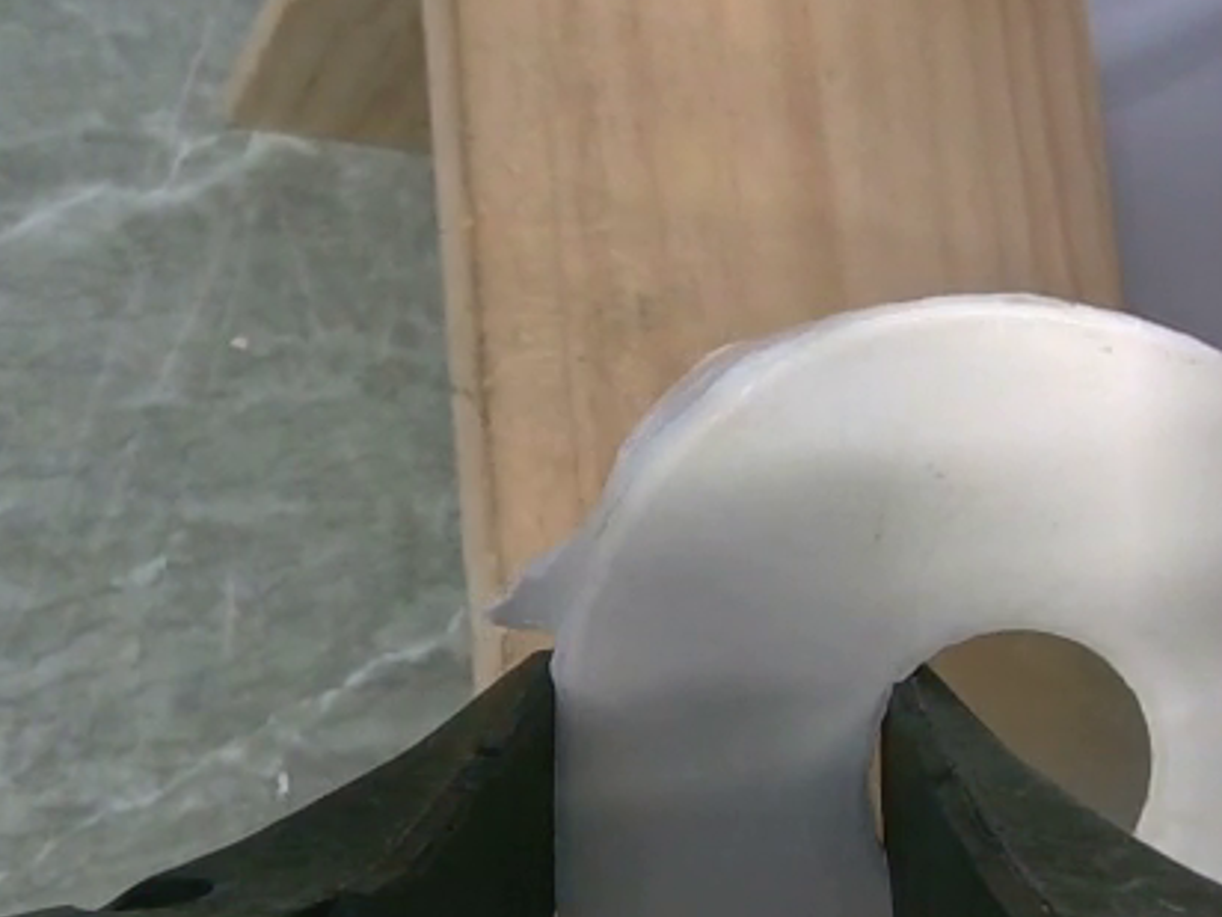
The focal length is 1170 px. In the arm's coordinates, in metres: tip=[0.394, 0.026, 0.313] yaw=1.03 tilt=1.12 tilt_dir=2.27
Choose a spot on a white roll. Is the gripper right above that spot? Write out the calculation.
White roll: pixel (873, 488)
Going straight down, the gripper lands at: (725, 684)
Error right in the image ≈ 0.000 m
Error up in the image ≈ 0.021 m
Image right, in the arm's axes = (cos(yaw), sin(yaw)) = (cos(1.03), sin(1.03)) = (0.515, 0.857)
Image up, in the arm's axes = (-sin(yaw), cos(yaw)) = (-0.857, 0.515)
Move = error right × image right + error up × image up = 0.000 × (0.515, 0.857) + 0.021 × (-0.857, 0.515) = (-0.018, 0.011) m
Goal = tip + move = (0.394, 0.026) + (-0.018, 0.011) = (0.376, 0.037) m
Distance to move = √((-0.018)² + 0.011²) = 0.021 m
Lined up (within 0.02 m)? 0.021 ≥ 0.02, so no
